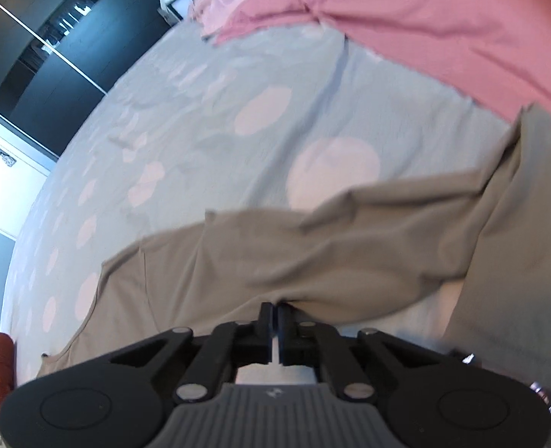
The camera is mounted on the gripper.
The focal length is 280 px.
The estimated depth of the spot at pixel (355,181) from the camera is 185 millimetres.
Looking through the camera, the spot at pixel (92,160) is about 601 millimetres away.
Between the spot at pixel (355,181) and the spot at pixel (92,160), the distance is 677 millimetres.
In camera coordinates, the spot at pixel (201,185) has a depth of 274 millimetres.
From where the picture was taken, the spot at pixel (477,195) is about 129 millimetres away.
